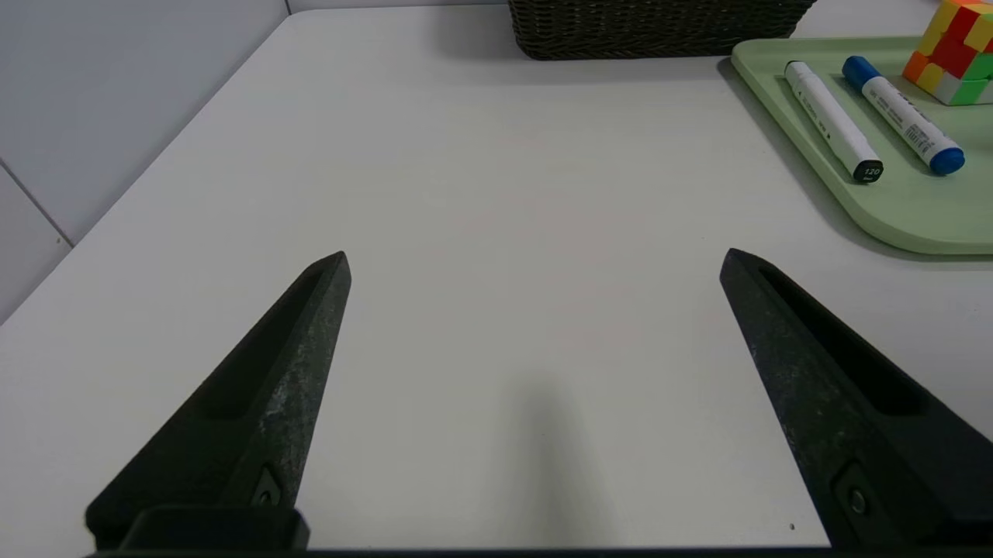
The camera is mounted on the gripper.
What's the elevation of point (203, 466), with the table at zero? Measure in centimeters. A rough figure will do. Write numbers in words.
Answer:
Twelve centimetres.
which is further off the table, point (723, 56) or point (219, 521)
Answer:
Point (219, 521).
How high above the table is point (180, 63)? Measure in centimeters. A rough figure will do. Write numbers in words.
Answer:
Three centimetres.
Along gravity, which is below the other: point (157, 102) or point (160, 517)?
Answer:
Point (157, 102).
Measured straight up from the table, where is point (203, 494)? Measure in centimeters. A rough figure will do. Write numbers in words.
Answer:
Twelve centimetres.
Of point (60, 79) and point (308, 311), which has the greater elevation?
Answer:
Point (308, 311).
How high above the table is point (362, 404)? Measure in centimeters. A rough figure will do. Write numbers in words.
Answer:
Zero centimetres.
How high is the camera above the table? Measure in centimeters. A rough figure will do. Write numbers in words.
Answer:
Nineteen centimetres.
